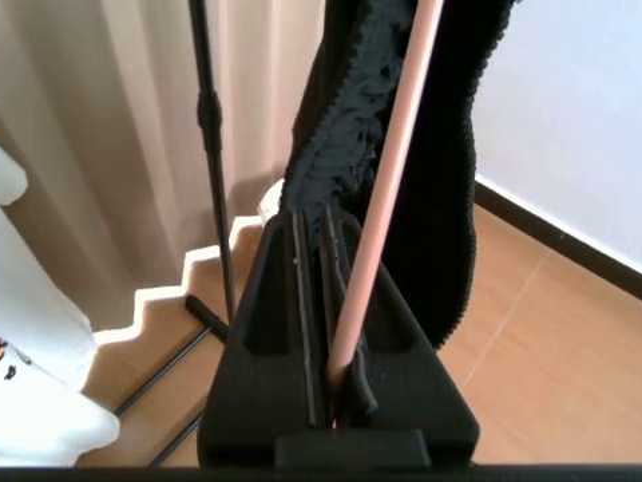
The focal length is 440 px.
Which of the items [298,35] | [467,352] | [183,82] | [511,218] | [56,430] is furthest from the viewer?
[511,218]

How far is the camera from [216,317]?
1247 mm

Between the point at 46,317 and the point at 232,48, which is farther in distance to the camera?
the point at 232,48

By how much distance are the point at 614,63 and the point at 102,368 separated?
1571 millimetres

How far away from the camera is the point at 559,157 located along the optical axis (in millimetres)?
1379

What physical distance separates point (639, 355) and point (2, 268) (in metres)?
1.60

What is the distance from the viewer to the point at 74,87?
2.263 feet

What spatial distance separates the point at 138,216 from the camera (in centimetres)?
100.4

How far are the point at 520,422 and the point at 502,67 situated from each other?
100.2 cm

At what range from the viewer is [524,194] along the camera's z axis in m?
1.52

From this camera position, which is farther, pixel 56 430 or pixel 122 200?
pixel 122 200

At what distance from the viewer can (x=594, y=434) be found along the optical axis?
1.19m

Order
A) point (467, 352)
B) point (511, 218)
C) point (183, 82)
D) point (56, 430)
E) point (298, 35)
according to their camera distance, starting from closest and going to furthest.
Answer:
point (56, 430)
point (183, 82)
point (298, 35)
point (467, 352)
point (511, 218)

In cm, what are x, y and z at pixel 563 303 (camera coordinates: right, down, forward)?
(75.9, 19.6, 143.4)

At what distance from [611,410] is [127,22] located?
1.49 m

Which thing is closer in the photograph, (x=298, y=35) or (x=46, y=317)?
(x=46, y=317)

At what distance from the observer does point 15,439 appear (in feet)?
1.55

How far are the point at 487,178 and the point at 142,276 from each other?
47.08 inches

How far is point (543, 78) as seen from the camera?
1.28m

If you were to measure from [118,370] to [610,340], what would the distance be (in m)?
1.44

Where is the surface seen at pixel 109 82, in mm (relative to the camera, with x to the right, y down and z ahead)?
(-356, -267, 694)

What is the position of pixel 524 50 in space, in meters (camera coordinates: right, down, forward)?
(0.569, -0.536, 1.269)

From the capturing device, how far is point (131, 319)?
1.22 m
